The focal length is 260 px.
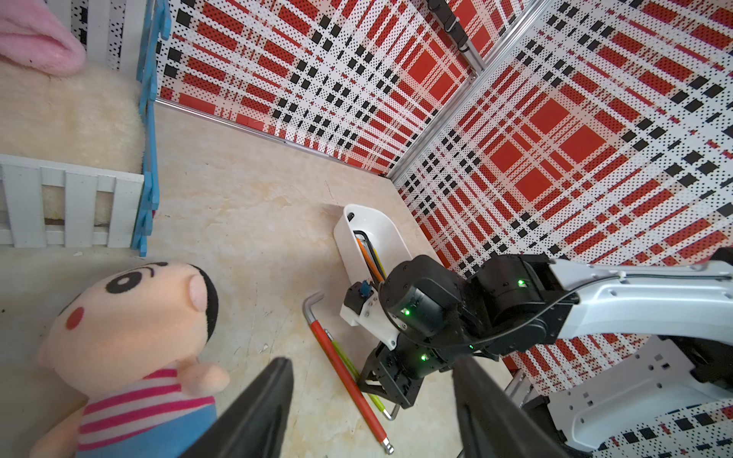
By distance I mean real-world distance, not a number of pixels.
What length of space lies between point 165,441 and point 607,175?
0.90 metres

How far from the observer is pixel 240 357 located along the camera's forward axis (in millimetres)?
304

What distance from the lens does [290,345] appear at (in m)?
0.35

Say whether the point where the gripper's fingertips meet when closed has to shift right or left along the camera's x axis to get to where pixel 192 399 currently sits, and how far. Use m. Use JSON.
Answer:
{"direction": "left", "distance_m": 0.134}

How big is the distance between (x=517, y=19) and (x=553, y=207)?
52.5cm

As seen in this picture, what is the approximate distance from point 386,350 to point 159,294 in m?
0.24

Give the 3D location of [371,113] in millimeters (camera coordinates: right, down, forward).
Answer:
(4, -322, 787)

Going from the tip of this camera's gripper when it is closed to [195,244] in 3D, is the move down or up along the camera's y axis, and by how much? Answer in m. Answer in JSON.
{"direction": "up", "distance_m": 0.027}

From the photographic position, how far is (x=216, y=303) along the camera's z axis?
248mm

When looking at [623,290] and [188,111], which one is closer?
[623,290]

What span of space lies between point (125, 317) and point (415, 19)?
74.6 cm

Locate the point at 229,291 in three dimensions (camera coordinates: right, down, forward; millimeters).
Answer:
(-188, 82, 342)

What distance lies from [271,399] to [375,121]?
2.698 ft

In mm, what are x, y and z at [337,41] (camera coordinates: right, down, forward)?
(-74, -394, 583)

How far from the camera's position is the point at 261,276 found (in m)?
0.39

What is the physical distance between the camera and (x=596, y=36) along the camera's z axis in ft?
2.16

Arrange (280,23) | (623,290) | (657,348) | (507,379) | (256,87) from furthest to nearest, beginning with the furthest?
(507,379), (256,87), (280,23), (657,348), (623,290)

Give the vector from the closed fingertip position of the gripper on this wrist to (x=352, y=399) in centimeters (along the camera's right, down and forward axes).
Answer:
(-2.5, 17.8, 26.7)

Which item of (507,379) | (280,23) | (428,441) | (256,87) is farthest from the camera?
(507,379)

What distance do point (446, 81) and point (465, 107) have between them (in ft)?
0.38

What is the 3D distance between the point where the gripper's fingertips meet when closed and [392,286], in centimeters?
17.4

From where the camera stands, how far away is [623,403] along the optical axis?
0.33m

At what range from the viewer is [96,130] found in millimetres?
265

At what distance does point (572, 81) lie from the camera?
0.69 m

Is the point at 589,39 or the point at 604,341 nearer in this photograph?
the point at 604,341

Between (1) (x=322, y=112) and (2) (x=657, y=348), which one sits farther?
(1) (x=322, y=112)

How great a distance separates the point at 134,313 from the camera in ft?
0.61
